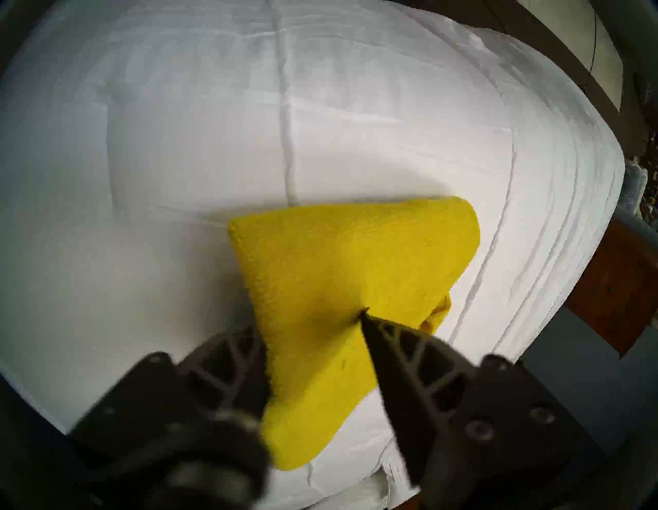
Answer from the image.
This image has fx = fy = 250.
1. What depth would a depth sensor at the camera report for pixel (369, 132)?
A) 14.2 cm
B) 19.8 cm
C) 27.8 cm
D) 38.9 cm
A
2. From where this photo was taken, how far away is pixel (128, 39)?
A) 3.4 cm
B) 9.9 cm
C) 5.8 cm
B
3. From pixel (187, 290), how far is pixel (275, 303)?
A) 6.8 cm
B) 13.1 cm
A
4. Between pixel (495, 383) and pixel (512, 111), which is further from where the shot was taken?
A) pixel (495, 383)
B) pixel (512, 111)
B
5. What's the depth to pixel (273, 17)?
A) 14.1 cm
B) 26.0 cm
A
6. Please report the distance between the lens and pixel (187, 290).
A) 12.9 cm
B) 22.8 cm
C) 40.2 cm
A
